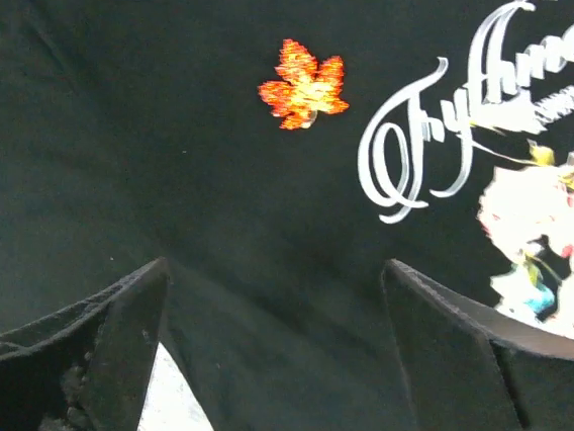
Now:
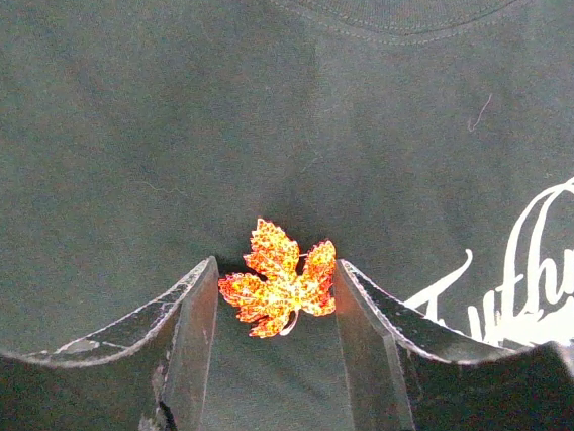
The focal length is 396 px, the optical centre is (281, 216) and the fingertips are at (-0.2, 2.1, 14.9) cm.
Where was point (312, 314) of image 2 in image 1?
[327, 112]
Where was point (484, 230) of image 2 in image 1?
[451, 42]
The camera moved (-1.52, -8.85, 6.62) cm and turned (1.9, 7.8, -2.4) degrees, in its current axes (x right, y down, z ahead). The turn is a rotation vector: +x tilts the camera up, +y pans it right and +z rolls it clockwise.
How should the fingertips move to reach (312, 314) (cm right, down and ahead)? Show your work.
Same point in image 1: (327, 112)
Lens distortion: small
Without the rotation = (327, 112) rotated by (-1.9, -7.8, 2.4) degrees = (277, 127)
Shift in y = 127 - 314 = -187 px
Pixels from centre = 127 - 216 = -89 px
Depth = (focal length * move down - pixels from centre * move ahead) / shift = (396 * (-8.85) - (-89) * 6.62) / (-187) = (-3504.6 - (-589.18)) / (-187) = -2915.42 / (-187) = 15.6 cm
Right of the camera = (x - centre x) * depth / focal length = (312 - 281) * 15.6 / 396 = 1.2 cm
Down from the camera = (y - centre y) * depth / focal length = (314 - 216) * 15.6 / 396 = 3.9 cm
Offset = (right, down, depth) - fingertips = (1.2, 3.9, 15.6) - (-0.2, 2.1, 14.9) = (1.4, 1.8, 0.7) cm
Between the fingers? maybe
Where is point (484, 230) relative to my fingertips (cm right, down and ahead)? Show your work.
Same point in image 1: (451, 42)
Lens distortion: small
Without the rotation = (451, 42) rotated by (-1.9, -7.8, 2.4) degrees = (395, 71)
Shift in y = 71 - 230 = -159 px
Pixels from centre = 71 - 216 = -145 px
Depth = (focal length * move down - pixels from centre * move ahead) / shift = (396 * (-8.85) - (-145) * 6.62) / (-159) = (-3504.6 - (-959.9)) / (-159) = -2544.7 / (-159) = 16.0 cm
Right of the camera = (x - centre x) * depth / focal length = (484 - 281) * 16.0 / 396 = 8.2 cm
Down from the camera = (y - centre y) * depth / focal length = (230 - 216) * 16.0 / 396 = 0.6 cm
Offset = (right, down, depth) - fingertips = (8.2, 0.6, 16.0) - (-0.2, 2.1, 14.9) = (8.4, -1.5, 1.1) cm
Between the fingers? no
